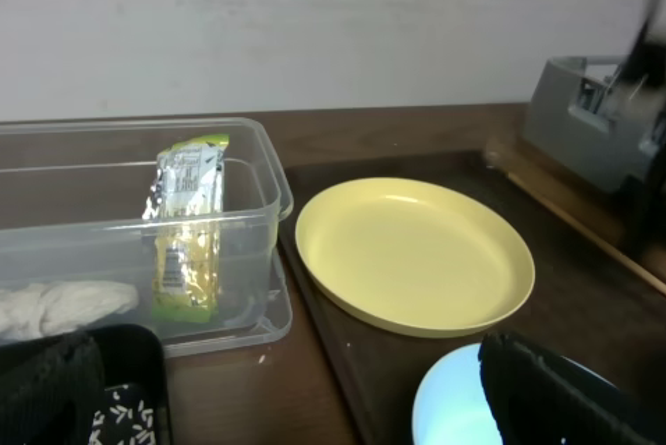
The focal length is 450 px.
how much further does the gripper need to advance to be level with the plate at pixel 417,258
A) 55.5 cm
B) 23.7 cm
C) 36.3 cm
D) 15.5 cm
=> B
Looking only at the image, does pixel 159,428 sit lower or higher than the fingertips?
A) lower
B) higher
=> A
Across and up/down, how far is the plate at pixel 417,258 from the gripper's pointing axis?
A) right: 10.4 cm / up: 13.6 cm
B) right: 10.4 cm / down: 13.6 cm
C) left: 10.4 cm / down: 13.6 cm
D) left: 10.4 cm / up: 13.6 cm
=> B
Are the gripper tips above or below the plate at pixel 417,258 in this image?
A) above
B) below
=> B
